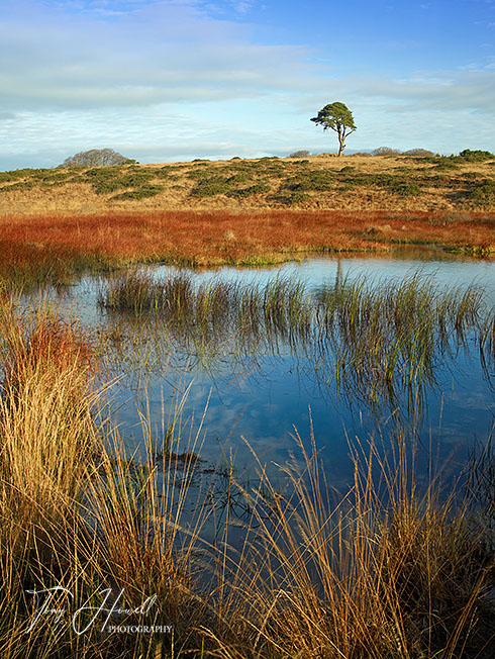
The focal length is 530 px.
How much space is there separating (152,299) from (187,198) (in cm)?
3128

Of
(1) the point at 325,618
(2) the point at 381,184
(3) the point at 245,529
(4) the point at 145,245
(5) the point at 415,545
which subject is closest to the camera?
(1) the point at 325,618

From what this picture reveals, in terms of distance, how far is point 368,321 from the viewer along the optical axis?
784cm

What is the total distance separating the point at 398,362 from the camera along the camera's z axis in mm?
6457

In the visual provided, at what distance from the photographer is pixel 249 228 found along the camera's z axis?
19922 mm

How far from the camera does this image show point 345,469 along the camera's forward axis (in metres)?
3.93

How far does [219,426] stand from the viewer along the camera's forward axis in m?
4.75

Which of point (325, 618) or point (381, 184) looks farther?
point (381, 184)

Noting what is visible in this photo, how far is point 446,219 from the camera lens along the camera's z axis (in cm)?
2430

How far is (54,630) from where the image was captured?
2.02 m

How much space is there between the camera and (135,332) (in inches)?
304

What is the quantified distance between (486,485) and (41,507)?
2830 mm

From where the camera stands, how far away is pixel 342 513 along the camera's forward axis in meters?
3.27

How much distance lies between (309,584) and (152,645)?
67cm

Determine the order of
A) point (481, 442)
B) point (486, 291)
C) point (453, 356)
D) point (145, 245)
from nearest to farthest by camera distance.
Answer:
point (481, 442) → point (453, 356) → point (486, 291) → point (145, 245)

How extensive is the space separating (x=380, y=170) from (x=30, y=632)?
46424mm

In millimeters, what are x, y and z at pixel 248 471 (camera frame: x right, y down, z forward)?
(4, 1045, 3879)

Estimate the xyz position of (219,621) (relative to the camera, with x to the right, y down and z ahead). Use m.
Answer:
(-0.11, 1.14, 2.07)

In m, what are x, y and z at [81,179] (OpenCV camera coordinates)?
(-14.29, -12.90, 45.31)

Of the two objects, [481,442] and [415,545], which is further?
[481,442]

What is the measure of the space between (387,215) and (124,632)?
25869 mm

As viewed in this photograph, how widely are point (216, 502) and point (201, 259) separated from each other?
11.7m

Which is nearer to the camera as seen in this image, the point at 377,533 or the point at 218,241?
the point at 377,533
